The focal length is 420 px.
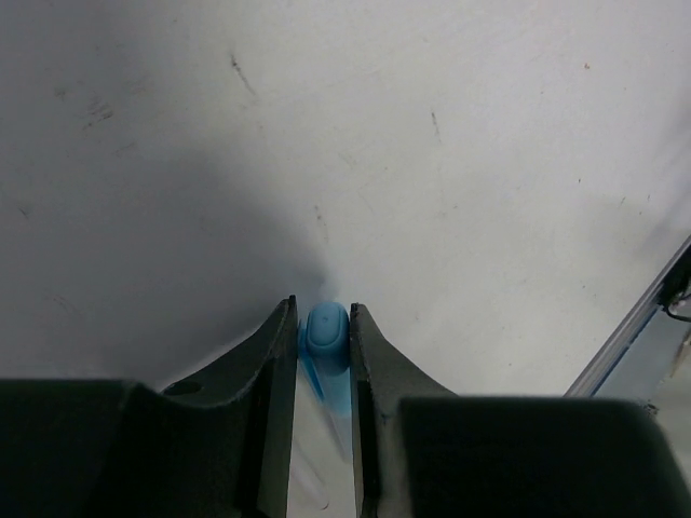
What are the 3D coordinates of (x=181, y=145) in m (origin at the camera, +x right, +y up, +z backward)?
(-0.043, 0.031, -0.111)

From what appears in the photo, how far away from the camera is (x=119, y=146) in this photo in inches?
4.01

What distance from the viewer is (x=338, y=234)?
0.159 m

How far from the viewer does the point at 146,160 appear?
107 millimetres

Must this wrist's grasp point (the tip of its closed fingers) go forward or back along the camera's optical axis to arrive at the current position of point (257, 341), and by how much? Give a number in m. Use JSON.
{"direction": "back", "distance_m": 0.045}

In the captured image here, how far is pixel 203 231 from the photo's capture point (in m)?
0.124

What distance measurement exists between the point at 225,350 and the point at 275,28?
10.1cm

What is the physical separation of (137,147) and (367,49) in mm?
79

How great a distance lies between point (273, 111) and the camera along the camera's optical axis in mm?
124

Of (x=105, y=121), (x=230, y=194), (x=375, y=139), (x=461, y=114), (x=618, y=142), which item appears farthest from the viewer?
(x=618, y=142)

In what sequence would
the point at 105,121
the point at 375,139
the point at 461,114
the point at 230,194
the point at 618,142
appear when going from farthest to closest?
the point at 618,142 → the point at 461,114 → the point at 375,139 → the point at 230,194 → the point at 105,121

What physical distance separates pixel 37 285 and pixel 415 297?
152 mm

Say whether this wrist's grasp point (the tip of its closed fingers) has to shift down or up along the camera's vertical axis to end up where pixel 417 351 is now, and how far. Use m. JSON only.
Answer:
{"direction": "down", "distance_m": 0.030}

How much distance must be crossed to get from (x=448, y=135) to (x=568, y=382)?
15.24 inches

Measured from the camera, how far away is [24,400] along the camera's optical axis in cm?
3.4

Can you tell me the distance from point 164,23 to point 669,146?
1.443 ft

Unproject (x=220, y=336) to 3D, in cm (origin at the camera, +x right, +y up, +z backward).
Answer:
(-4.1, -2.5, -14.2)

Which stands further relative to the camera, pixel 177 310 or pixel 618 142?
pixel 618 142

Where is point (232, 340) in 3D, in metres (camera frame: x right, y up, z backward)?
(-0.038, -0.027, -0.146)

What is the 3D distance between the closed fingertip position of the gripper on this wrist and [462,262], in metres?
0.102

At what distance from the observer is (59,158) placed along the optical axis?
9.5 centimetres

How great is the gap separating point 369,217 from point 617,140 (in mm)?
235

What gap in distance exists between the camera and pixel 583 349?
44.2 cm

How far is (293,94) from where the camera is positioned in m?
0.126

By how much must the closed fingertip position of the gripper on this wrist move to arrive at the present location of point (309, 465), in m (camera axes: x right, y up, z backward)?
(-0.011, -0.080, -0.052)

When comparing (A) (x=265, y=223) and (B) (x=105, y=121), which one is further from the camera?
(A) (x=265, y=223)

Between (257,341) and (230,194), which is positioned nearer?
(257,341)
